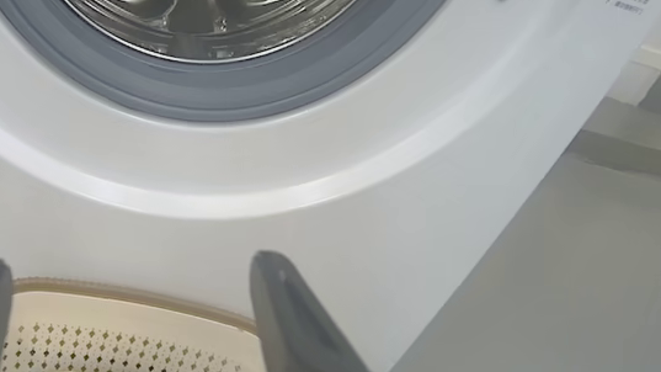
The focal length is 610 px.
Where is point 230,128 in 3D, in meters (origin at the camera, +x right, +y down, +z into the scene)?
(-0.070, -0.041, 0.442)

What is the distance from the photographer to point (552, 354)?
0.860m

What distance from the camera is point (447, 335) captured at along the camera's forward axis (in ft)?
2.647

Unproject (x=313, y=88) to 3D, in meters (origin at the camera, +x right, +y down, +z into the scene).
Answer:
(-0.012, -0.066, 0.428)

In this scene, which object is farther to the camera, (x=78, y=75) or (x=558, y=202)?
(x=558, y=202)

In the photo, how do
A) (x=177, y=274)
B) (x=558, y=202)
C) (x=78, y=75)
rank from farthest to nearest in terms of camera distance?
1. (x=558, y=202)
2. (x=177, y=274)
3. (x=78, y=75)

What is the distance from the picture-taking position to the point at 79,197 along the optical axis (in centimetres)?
43.0

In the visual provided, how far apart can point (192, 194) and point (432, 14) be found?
208mm

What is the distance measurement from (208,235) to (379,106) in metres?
0.160

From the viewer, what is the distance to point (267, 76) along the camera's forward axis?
1.384 feet

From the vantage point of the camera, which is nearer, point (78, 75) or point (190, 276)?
point (78, 75)

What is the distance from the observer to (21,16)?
13.74 inches

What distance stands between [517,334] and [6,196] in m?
0.665

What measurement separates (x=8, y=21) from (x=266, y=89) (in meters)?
0.179

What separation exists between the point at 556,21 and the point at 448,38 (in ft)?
0.201

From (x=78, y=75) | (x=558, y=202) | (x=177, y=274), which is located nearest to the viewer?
(x=78, y=75)

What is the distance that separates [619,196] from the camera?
1.315 m

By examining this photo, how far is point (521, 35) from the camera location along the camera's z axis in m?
0.433

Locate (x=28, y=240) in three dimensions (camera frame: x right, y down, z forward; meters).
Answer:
(-0.234, 0.046, 0.447)

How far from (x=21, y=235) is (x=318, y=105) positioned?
0.818 feet

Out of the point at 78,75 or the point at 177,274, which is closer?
the point at 78,75

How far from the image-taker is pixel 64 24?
369mm

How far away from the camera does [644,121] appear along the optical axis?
59.26 inches
